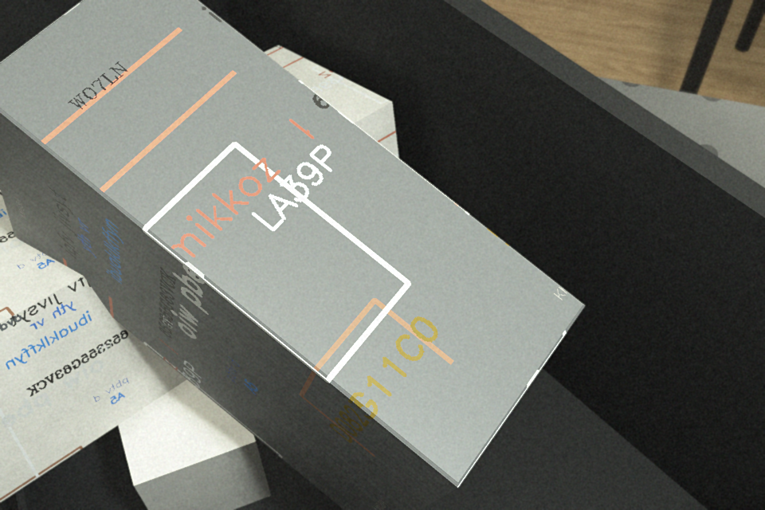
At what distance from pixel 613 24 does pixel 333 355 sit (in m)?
1.738

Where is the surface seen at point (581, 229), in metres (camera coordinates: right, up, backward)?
(0.073, 0.009, -0.341)

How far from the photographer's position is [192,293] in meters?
0.247

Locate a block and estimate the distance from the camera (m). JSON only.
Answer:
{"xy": [192, 454], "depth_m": 0.341}

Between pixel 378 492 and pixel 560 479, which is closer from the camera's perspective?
pixel 378 492

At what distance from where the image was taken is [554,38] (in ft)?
5.949

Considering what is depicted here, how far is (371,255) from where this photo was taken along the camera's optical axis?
0.246 m

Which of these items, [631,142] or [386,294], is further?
[631,142]

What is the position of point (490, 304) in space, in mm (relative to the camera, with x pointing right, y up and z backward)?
(29, -13, -248)

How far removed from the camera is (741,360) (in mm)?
315

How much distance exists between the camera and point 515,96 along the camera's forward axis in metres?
0.323

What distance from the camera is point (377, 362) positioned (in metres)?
0.234

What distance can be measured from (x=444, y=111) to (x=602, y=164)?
0.253 ft

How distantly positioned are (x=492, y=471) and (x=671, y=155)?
17.5 cm

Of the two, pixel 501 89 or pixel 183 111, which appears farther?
pixel 501 89

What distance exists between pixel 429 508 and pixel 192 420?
0.109m

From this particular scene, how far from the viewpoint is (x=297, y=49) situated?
16.80 inches

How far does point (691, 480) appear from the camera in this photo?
386 millimetres
